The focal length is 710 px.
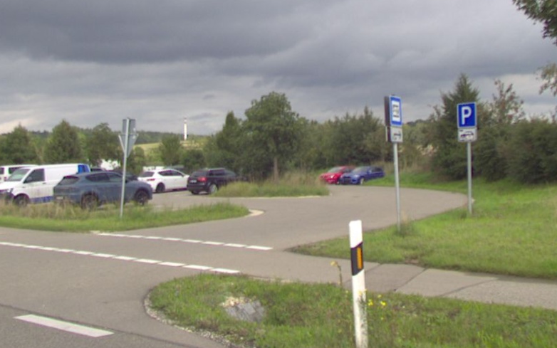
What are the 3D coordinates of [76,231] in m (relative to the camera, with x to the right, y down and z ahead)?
(-6.08, 1.68, 20.98)

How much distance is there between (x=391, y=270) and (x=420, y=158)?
45291 millimetres

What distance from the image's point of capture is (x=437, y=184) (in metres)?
44.5

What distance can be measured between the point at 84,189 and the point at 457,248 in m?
18.9

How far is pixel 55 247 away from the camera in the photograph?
54.5 feet

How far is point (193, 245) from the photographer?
634 inches

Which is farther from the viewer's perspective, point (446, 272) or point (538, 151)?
point (538, 151)

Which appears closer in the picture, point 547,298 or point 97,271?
point 547,298

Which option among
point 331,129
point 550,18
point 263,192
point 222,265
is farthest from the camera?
point 331,129

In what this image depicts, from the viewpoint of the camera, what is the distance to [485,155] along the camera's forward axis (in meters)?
34.0

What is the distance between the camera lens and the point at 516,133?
31.5 meters

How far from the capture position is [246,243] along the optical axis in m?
16.2

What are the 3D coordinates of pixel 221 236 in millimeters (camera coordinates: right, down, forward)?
(-1486, 1546, 18002)

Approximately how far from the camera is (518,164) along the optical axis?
96.1ft

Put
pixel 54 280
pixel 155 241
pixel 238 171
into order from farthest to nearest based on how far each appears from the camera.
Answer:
1. pixel 238 171
2. pixel 155 241
3. pixel 54 280

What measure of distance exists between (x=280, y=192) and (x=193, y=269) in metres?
25.1

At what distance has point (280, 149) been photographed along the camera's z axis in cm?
3853

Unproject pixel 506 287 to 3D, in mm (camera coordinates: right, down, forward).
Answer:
(3204, 1559, 10264)

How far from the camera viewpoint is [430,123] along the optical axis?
4766 centimetres

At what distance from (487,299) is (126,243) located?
32.1ft

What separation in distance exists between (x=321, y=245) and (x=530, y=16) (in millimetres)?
6267

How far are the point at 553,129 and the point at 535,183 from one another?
259 cm
